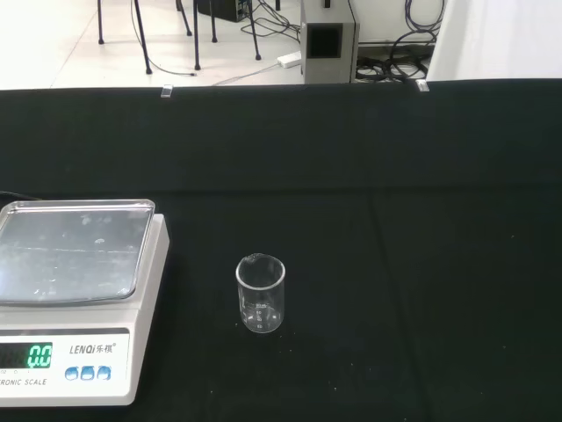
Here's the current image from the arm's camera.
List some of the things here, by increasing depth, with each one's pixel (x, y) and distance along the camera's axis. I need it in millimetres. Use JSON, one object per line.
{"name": "white electronic scale", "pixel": [80, 280], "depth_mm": 573}
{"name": "clear glass beaker", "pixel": [260, 277], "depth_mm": 608}
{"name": "gray computer tower", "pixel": [330, 29], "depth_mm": 2133}
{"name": "black cable", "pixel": [432, 30], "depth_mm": 2532}
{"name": "white power strip", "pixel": [290, 61], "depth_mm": 2677}
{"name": "black cable", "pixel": [277, 24], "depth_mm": 3078}

